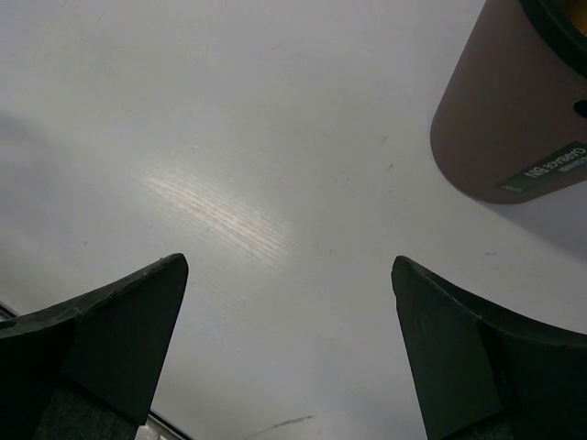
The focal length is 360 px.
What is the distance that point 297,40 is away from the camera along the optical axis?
471 millimetres

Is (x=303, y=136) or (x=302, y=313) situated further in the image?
(x=303, y=136)

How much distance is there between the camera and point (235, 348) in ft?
1.29

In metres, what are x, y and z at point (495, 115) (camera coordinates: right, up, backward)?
(0.145, 0.076, -0.266)

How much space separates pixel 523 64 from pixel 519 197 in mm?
185

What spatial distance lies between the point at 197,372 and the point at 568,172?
397mm

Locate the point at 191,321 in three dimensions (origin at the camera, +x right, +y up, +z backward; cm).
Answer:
(-12.4, -11.7, -40.4)

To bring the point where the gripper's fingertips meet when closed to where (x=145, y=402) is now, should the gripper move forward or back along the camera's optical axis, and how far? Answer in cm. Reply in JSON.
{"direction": "back", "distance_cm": 3.7}

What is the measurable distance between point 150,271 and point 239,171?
328 mm

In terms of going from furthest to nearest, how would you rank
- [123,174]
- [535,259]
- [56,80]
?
[56,80], [123,174], [535,259]

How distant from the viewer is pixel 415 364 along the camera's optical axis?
0.12m

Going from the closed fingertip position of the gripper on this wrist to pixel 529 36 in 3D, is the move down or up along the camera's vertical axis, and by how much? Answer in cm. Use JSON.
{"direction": "up", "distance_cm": 12.0}

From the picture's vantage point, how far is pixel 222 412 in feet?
1.25

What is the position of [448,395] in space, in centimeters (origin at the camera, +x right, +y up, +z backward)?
(3.8, -4.7, -9.3)

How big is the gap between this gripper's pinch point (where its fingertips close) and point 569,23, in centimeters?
18.6

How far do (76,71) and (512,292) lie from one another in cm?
61.3

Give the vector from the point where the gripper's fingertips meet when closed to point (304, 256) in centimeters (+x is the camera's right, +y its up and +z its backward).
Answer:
(1.0, -2.5, -26.1)

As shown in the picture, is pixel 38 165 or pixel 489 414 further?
pixel 38 165

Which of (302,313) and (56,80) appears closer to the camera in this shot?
(302,313)

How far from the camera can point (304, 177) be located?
430 millimetres

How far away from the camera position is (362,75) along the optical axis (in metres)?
0.45

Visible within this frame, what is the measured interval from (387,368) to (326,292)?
4.00 inches

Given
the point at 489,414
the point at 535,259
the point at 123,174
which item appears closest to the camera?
the point at 489,414

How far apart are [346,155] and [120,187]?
282mm

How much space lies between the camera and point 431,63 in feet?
1.47

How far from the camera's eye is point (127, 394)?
0.332 feet

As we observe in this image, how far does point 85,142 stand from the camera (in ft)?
1.52
